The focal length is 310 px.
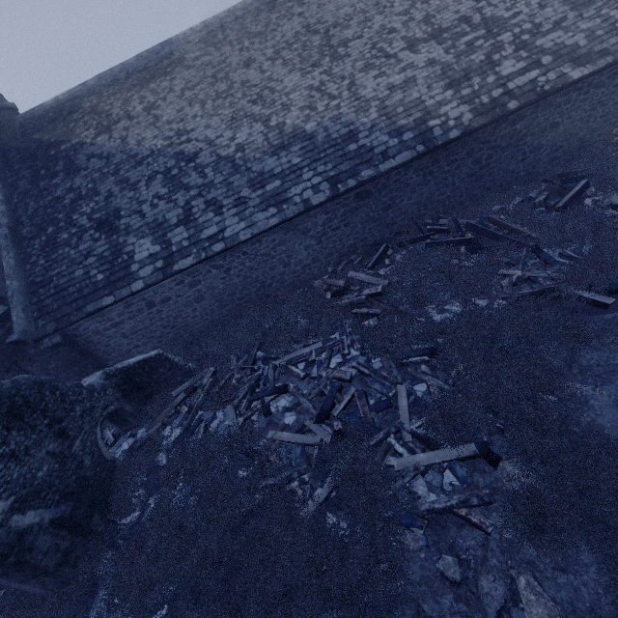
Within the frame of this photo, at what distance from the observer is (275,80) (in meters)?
11.2

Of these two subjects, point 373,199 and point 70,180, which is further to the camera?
point 70,180

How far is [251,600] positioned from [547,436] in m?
5.44

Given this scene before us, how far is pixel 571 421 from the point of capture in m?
5.32

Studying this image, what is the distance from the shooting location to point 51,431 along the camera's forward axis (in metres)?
6.85

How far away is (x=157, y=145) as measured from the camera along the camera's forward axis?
37.2ft

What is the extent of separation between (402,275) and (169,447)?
8.25 metres

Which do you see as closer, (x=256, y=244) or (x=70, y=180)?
(x=256, y=244)

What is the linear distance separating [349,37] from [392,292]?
9.59 m

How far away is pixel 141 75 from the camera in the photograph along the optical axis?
12.1 m

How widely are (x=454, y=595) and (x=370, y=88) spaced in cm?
1321

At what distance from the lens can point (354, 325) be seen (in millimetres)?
9117

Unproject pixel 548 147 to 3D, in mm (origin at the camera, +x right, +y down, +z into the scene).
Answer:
(8530, -5750, 10984)

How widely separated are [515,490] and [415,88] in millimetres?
11703

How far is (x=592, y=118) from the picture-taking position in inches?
423

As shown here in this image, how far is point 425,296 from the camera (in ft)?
28.5

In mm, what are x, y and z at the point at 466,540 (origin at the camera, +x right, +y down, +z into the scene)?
(2391, 3502, 4680)

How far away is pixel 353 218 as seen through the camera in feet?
35.7

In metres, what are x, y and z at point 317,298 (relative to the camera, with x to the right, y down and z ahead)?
(0.29, -0.35, 10.78)

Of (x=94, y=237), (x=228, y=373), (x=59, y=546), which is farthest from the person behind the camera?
(x=94, y=237)

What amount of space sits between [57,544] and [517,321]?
10.5m

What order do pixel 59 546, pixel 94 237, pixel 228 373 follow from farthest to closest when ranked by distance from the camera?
pixel 94 237 → pixel 228 373 → pixel 59 546

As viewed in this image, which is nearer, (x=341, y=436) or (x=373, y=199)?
(x=341, y=436)
